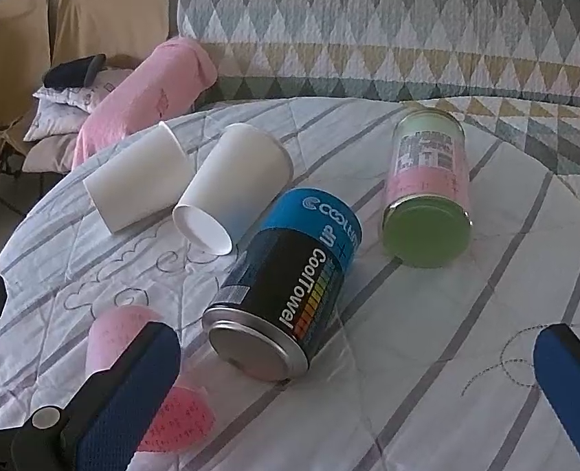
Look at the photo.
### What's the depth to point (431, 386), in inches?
It's roughly 8.9 in from the lens.

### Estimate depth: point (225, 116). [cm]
49.6 cm.

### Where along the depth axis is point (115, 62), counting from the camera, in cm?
Close to 142.8 cm.

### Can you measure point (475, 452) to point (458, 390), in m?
Roughly 0.040 m in a straight line.

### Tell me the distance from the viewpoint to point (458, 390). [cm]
It's 22.1 cm away.

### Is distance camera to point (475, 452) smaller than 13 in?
yes

